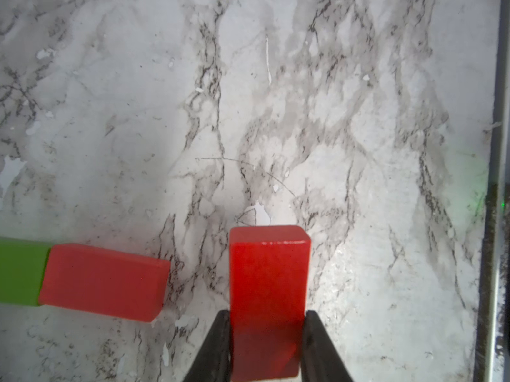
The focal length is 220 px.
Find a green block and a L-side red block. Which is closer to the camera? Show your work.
Green block: at (6, 261), depth: about 11.7 cm
L-side red block: at (269, 251), depth: about 7.5 cm
Depths: 7.5 < 11.7
Closer: L-side red block
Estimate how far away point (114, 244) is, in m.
0.14
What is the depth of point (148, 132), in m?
0.14
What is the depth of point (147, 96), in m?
0.15
